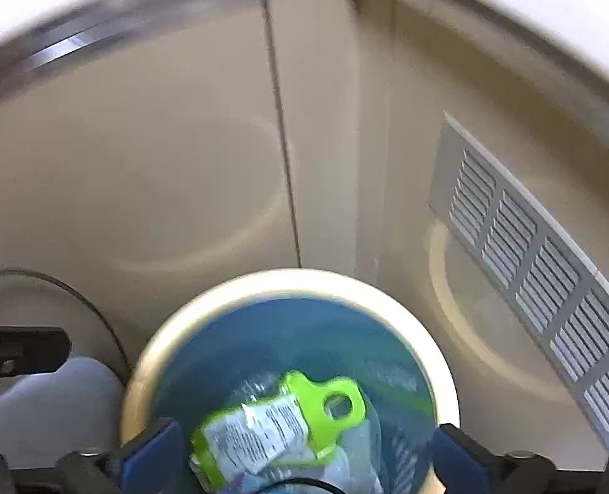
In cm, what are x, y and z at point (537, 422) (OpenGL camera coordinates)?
(16.7, -12.0, -29.2)

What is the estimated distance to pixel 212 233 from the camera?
41.4 cm

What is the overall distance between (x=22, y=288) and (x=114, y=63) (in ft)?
0.66

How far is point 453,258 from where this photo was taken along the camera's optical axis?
34.0cm

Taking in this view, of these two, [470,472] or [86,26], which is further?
[86,26]

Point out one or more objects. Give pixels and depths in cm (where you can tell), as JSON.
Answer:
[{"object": "grey vent grille", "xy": [553, 299], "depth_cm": 24.4}, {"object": "thin black cable", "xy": [61, 285]}]

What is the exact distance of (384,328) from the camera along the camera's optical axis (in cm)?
41.5

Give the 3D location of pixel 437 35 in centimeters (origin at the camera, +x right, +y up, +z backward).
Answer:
(7.6, 12.7, -25.3)

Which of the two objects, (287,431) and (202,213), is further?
(287,431)

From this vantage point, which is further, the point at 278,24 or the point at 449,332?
the point at 449,332

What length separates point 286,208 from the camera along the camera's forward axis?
1.433 ft

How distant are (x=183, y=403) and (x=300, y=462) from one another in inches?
5.92

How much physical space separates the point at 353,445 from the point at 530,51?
463 millimetres

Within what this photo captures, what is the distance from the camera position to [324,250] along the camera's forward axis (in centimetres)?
50.5

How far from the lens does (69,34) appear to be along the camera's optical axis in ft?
0.77

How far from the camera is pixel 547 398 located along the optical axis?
0.900 ft

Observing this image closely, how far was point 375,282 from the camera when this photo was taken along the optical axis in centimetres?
51.5

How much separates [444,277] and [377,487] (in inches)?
10.88
